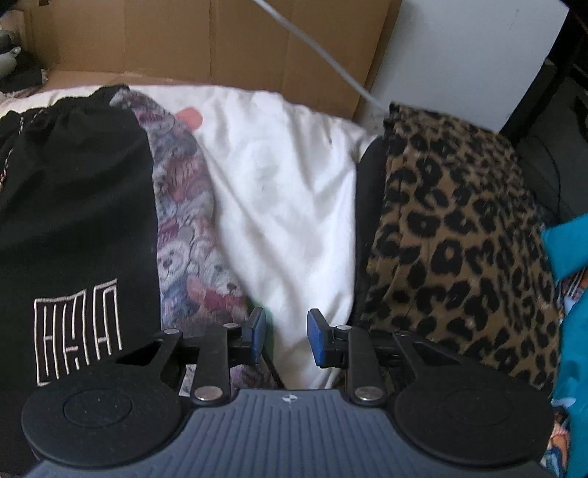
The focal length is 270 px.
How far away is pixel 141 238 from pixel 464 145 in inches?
12.13

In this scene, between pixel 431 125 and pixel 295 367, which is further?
pixel 431 125

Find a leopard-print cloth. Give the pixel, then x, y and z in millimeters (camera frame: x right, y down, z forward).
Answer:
(459,235), at (113, -9, 159)

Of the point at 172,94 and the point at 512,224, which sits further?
the point at 172,94

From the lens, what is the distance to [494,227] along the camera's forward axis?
0.543ft

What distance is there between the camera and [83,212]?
18.1 cm

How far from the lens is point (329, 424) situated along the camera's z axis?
4.9 cm

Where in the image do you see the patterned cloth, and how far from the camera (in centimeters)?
(187, 228), 19.5 centimeters

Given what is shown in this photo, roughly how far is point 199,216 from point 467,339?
21.1 cm

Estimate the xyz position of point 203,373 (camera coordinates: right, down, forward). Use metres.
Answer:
(-0.024, 0.034, 0.066)

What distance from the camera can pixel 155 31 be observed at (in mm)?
309

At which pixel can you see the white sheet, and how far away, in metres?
(287,199), 0.242 metres

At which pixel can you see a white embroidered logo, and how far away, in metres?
(77, 331), 0.142 metres

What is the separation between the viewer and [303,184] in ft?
0.826

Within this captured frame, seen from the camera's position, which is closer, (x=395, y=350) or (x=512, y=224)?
(x=395, y=350)

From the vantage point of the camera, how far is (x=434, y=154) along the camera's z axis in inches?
7.71

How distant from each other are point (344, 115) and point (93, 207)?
13.32 inches

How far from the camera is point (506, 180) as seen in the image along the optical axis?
214mm

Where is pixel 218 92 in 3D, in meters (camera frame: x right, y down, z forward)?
(-0.099, -0.215, 0.323)

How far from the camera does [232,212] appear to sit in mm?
223

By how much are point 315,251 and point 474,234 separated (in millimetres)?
124
